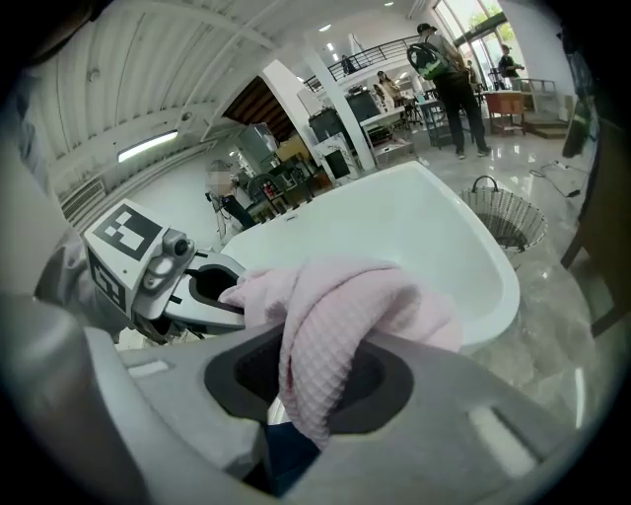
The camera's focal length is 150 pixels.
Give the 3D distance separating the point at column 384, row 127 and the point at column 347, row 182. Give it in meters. 1.29 m.
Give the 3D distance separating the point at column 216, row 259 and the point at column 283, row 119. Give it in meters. 4.85 m.
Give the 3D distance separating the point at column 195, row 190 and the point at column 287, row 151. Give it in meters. 2.54 m.
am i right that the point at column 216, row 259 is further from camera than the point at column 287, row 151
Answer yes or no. No.
